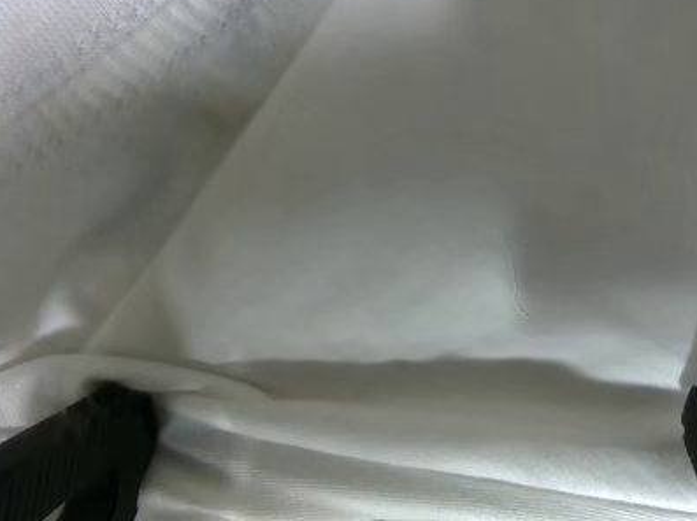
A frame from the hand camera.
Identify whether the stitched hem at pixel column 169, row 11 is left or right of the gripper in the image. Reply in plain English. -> Left!
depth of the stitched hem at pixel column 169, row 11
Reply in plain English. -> 7.9 cm, roughly.
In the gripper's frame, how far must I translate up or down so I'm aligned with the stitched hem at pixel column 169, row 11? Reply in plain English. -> You'd move 6.2 cm up.
